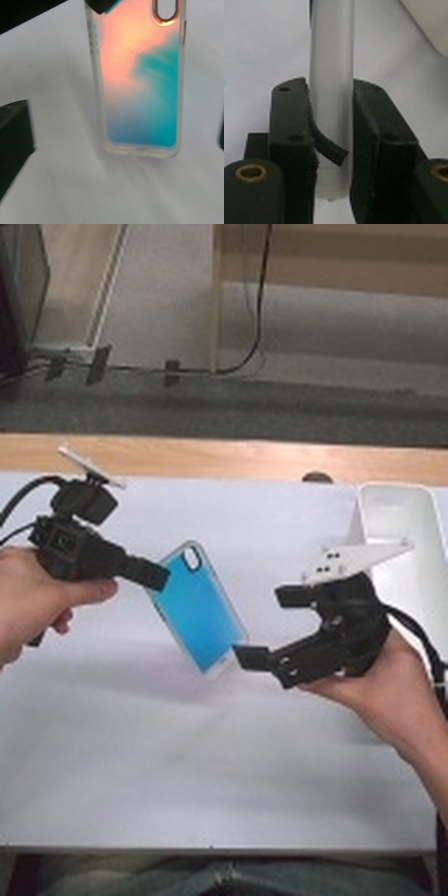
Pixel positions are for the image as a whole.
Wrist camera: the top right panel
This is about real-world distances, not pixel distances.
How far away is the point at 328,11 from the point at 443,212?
0.202ft

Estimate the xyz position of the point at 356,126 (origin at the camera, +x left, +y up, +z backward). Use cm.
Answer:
(-0.5, -0.4, -9.8)

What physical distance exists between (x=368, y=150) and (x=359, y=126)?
0.41 inches

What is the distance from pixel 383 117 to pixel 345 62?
21 mm

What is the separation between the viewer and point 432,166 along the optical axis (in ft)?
0.26

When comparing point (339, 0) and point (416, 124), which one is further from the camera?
point (416, 124)

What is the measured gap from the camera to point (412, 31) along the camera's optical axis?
13.89 inches

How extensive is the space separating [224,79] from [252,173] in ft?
0.58

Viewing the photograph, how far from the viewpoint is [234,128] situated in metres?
0.24

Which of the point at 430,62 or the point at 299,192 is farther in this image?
the point at 430,62

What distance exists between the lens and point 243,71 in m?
0.25

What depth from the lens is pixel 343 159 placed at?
0.10 metres

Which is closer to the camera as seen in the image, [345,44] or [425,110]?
[345,44]

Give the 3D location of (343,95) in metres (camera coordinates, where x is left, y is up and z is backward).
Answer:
(-0.002, 0.004, -0.101)

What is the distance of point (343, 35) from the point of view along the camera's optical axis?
104mm

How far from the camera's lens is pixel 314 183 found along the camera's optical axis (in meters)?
0.08

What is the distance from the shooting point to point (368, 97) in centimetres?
9.9
